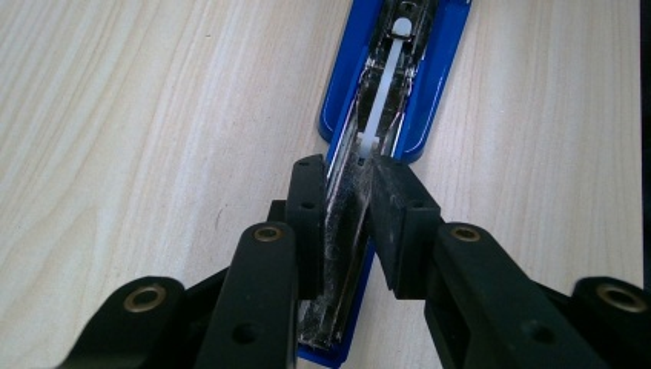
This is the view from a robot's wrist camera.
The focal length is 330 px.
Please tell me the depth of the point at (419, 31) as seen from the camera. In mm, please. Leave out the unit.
141
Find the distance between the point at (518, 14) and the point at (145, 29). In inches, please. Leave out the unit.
7.8
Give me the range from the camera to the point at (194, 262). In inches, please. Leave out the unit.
5.6
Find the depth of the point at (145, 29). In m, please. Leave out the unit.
0.176
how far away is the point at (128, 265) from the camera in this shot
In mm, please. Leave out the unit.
144
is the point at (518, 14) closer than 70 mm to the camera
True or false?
False.
